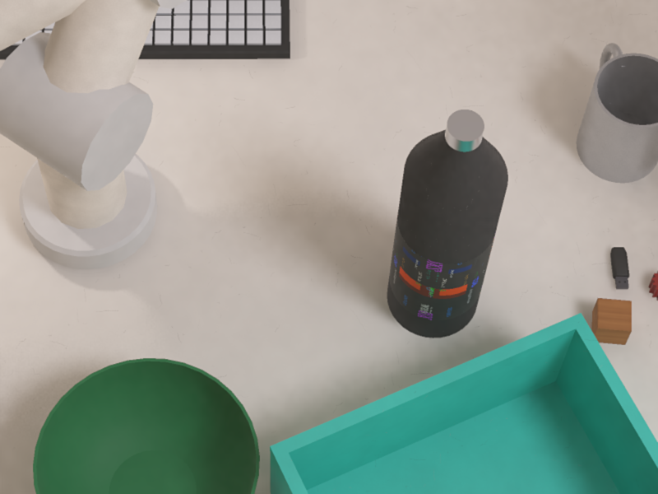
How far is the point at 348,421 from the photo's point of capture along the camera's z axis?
54.17 inches

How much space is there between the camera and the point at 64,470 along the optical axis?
4.731ft

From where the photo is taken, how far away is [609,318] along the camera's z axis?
1.526 m

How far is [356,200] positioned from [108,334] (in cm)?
28.0

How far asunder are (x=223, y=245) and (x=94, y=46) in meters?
0.290

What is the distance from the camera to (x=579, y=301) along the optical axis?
1.569m

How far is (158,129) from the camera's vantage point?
1645mm

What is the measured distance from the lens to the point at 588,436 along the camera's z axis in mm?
1499

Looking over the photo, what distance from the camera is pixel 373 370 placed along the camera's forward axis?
1.529 meters

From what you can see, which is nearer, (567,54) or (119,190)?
(119,190)

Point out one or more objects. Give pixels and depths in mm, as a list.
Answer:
- bottle (446,227): 1352 mm
- mug (628,102): 1649 mm

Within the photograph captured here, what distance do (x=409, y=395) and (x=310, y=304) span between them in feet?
0.670

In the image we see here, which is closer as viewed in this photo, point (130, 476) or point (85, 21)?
point (85, 21)

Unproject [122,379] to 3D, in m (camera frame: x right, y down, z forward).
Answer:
(-0.185, 0.118, 1.455)

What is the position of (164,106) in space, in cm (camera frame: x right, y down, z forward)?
(-16.8, -14.3, 165.9)

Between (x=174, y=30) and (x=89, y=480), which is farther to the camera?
(x=174, y=30)

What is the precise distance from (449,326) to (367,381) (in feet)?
0.305

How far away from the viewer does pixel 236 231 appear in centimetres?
159.4
